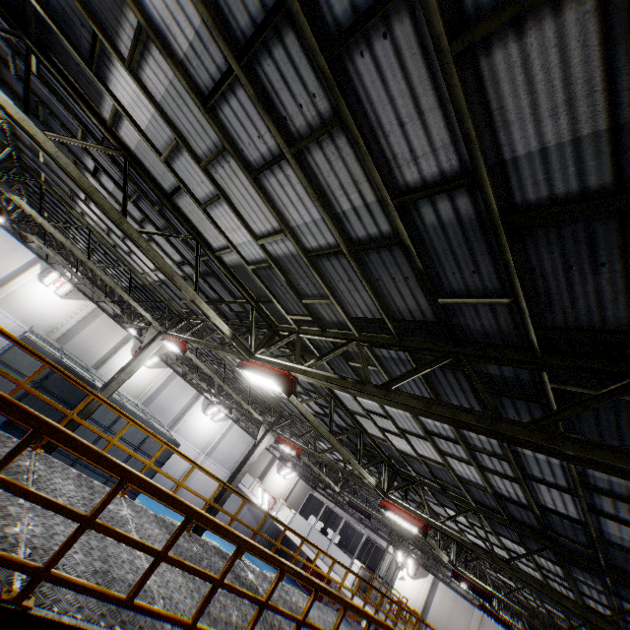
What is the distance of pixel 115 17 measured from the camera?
377cm

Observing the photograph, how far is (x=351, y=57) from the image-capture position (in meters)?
2.62

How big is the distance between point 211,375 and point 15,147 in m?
10.5

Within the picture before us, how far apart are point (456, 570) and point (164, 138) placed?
64.4ft

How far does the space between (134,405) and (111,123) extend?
66.7ft

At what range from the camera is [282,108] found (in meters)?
3.36

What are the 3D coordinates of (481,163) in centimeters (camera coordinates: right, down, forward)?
(136, -123, 257)

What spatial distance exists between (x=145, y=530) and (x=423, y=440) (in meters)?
6.41

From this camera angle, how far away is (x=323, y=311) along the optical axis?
6.16 metres

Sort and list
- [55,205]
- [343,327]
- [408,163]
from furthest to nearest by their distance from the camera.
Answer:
1. [55,205]
2. [343,327]
3. [408,163]

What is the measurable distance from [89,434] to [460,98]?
2072 centimetres

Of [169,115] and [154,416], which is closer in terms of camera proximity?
[169,115]

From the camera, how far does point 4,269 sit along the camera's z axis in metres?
21.1

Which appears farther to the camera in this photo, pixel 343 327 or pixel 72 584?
pixel 343 327

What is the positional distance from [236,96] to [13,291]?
2655 centimetres

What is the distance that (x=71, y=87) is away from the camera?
531cm

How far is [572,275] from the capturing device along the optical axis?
9.43 ft

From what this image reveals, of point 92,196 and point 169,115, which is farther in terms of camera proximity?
point 92,196

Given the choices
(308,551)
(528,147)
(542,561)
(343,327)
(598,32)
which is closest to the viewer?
(598,32)

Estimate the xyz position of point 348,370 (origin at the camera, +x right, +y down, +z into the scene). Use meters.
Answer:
(0.82, 1.34, 7.60)

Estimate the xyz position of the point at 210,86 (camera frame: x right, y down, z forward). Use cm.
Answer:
(-123, -269, 370)

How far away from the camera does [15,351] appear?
14.6m

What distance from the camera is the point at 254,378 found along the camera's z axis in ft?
23.1
